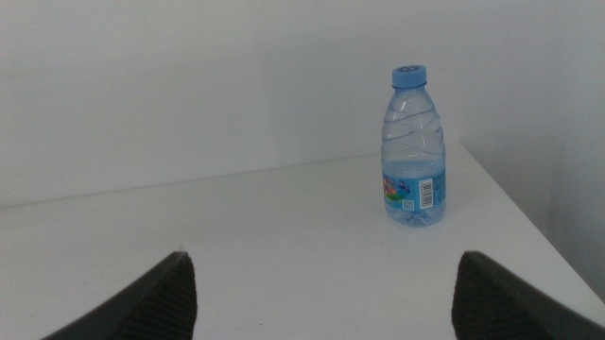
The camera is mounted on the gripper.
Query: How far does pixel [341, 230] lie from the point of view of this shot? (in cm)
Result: 47.4 cm or so.
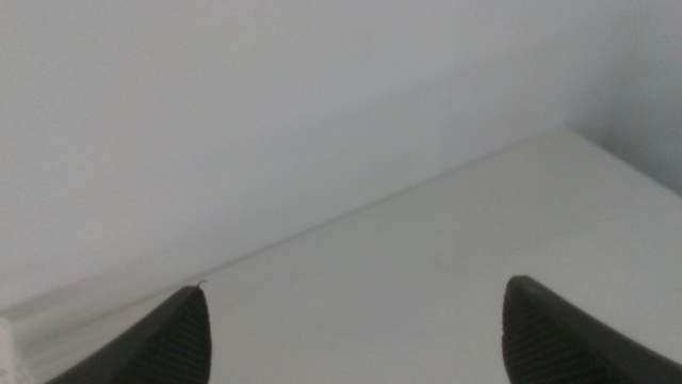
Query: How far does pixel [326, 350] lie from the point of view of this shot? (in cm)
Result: 55.3 cm or so.
